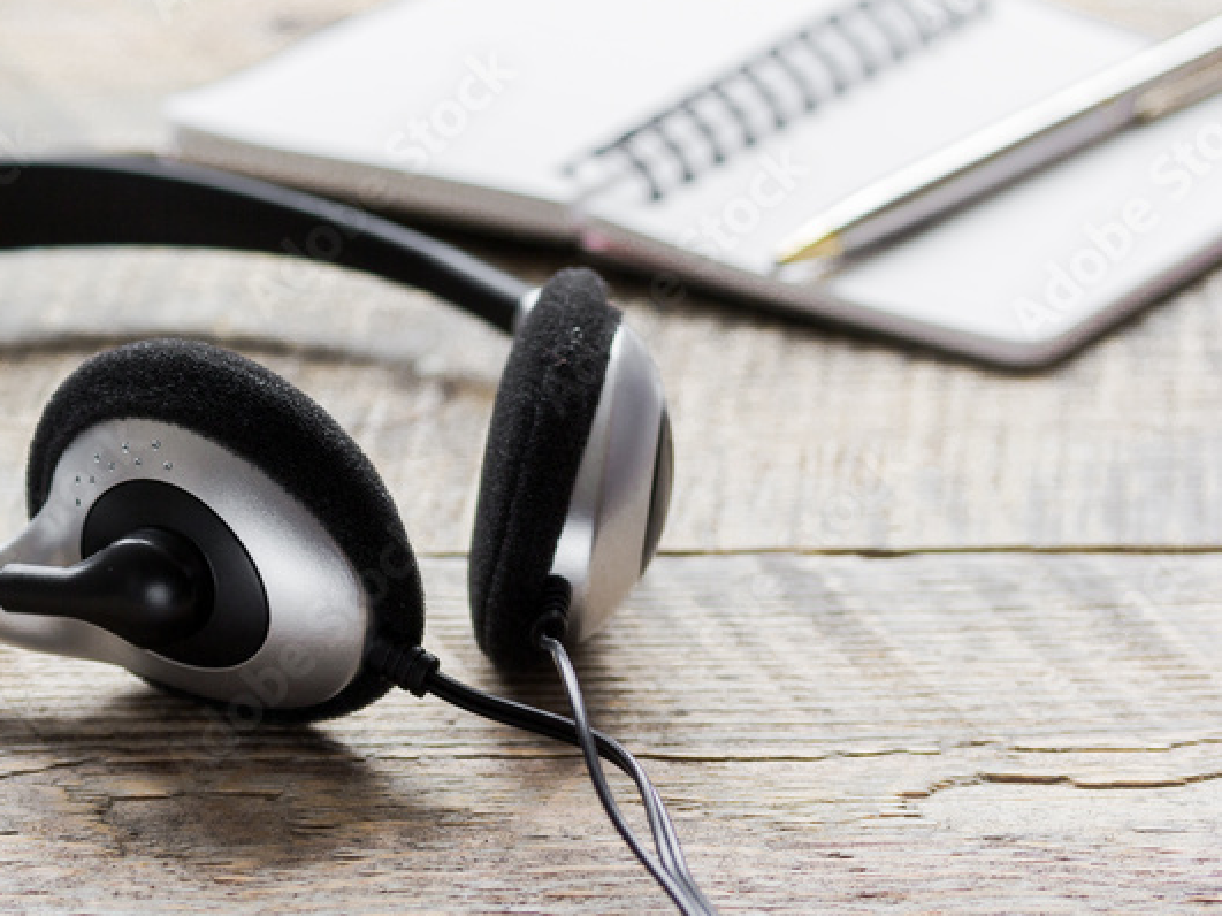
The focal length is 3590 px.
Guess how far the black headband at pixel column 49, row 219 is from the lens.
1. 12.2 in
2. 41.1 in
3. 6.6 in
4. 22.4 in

4.

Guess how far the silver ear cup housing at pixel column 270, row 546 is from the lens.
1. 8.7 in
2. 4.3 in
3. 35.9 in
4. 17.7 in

4.

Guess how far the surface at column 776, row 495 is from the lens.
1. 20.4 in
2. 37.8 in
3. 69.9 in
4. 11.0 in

1.

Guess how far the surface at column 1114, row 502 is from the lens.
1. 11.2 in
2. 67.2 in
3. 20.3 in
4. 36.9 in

3.

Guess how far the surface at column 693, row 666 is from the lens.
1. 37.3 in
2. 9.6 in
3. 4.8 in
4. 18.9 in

4.

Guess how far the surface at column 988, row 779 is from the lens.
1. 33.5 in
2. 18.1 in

2.

